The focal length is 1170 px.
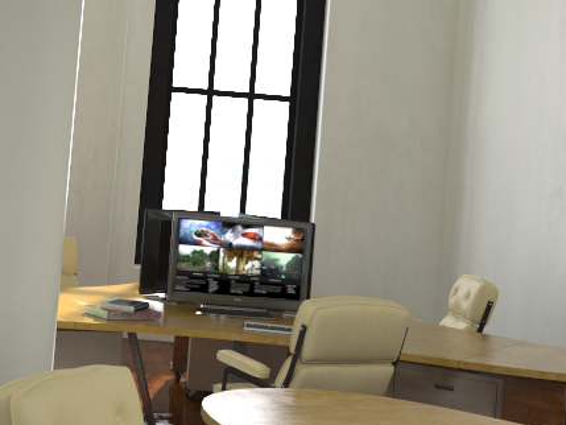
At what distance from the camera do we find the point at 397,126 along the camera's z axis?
1100 centimetres

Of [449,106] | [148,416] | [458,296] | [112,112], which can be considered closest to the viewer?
[148,416]

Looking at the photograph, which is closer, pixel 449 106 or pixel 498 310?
pixel 498 310

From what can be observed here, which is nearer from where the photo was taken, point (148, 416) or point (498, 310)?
point (148, 416)

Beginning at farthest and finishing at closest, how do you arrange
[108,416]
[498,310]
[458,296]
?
[498,310] > [458,296] > [108,416]

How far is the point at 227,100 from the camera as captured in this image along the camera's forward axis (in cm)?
1877

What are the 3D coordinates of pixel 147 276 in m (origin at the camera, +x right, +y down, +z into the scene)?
(-0.80, 0.38, 6.95)

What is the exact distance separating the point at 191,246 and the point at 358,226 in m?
4.42

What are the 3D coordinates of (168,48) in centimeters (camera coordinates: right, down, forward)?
(-105, -152, 1079)

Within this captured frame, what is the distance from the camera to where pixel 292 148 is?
11.2m

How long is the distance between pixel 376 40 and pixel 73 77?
7.09 m

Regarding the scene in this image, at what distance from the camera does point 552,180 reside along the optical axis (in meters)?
8.79

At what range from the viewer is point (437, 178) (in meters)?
11.1

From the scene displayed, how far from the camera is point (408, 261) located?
36.3 feet

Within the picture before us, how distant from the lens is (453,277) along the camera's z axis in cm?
1073

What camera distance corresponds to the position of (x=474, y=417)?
4.42 meters

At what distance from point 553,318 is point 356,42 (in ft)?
11.2

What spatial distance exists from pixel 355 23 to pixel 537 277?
314cm

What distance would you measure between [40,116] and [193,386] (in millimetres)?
4368

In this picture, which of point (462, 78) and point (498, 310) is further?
point (462, 78)

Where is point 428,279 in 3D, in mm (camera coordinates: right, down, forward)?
(1266, 584, 11101)

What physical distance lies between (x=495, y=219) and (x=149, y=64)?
128 inches

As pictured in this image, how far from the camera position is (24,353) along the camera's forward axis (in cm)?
401
